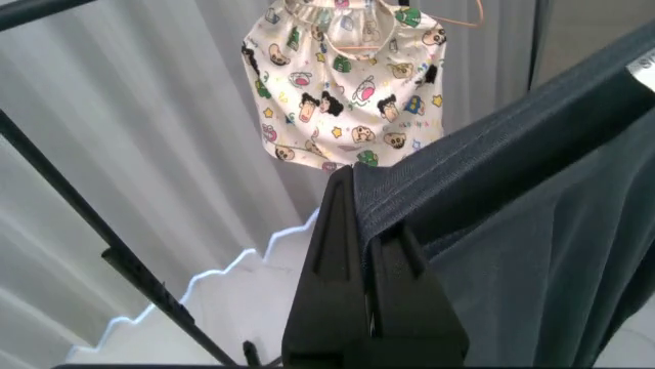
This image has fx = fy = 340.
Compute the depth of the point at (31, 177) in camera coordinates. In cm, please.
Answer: Somewhere near 102.9 centimetres.
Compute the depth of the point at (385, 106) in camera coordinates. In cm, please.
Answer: Somewhere near 64.1 centimetres.
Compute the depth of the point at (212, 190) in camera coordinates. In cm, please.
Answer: Somewhere near 132.9 centimetres.
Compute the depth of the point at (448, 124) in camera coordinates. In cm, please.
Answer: Somewhere near 168.1 centimetres.
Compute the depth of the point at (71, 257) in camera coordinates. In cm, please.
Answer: Somewhere near 120.1 centimetres.
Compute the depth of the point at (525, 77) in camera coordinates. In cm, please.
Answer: Somewhere near 166.8 centimetres.
